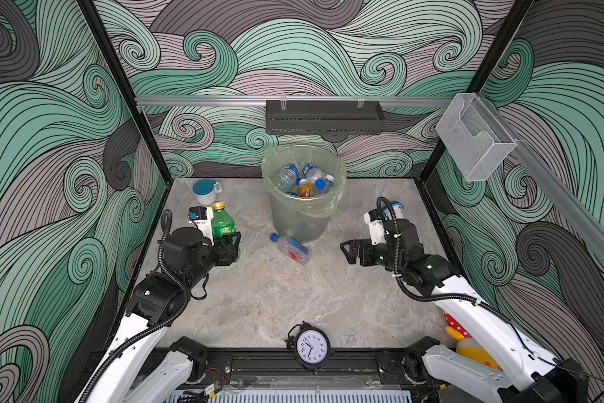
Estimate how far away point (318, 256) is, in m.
0.984
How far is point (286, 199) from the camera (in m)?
0.797
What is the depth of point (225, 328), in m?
0.828
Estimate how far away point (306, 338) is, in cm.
78.4
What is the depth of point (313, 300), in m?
0.883
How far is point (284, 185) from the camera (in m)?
0.885
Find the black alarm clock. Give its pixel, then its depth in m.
(312, 347), 0.763 m
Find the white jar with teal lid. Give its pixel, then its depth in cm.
(205, 190), 109.5 cm
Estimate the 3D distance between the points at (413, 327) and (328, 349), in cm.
28.5
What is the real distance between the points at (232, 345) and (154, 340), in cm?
39.6
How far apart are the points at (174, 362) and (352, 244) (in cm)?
50.2
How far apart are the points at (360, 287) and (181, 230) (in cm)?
64.4
